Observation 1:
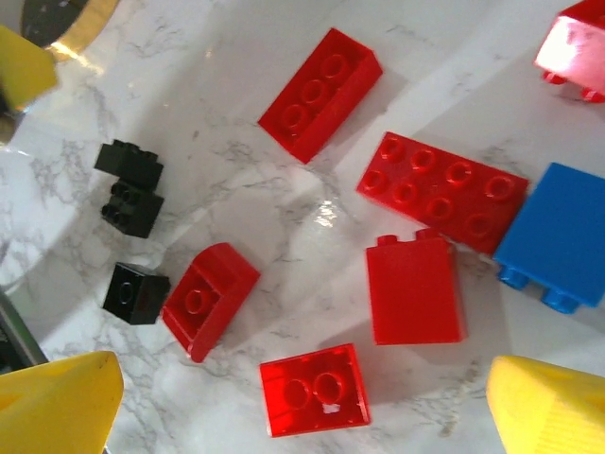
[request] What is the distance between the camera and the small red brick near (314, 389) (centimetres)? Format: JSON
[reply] {"value_cm": 16.0}
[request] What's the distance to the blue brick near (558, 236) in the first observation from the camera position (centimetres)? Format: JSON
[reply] {"value_cm": 12.0}
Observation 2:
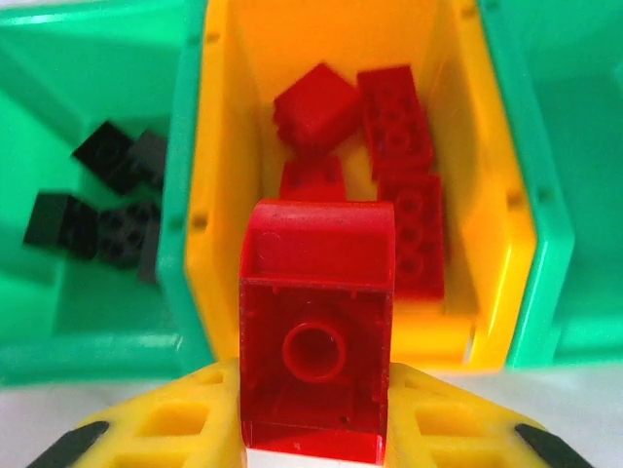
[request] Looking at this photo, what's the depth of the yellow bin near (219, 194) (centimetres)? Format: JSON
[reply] {"value_cm": 14.8}
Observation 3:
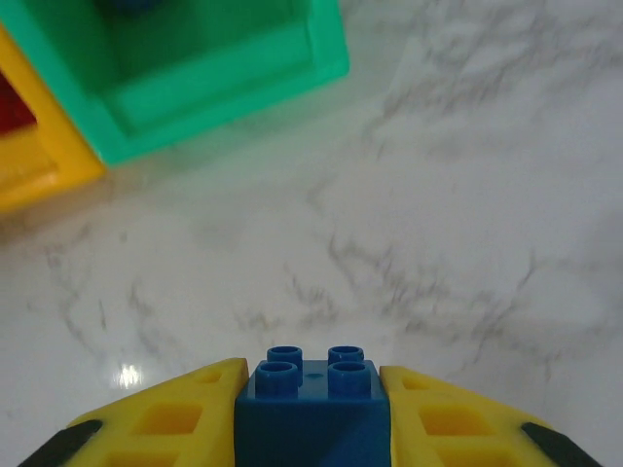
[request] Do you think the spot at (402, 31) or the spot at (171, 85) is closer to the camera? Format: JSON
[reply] {"value": "spot at (171, 85)"}
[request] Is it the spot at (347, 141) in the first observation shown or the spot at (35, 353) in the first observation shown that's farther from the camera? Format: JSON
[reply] {"value": "spot at (35, 353) in the first observation shown"}
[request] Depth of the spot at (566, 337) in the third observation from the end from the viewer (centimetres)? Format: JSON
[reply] {"value_cm": 13.9}
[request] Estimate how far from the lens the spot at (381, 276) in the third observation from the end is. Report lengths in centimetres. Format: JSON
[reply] {"value_cm": 14.6}
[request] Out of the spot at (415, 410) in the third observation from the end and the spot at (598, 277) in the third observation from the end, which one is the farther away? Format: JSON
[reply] {"value": "spot at (415, 410) in the third observation from the end"}
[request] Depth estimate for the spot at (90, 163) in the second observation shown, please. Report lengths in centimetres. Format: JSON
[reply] {"value_cm": 21.9}
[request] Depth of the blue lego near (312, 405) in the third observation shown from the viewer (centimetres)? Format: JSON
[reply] {"value_cm": 7.7}
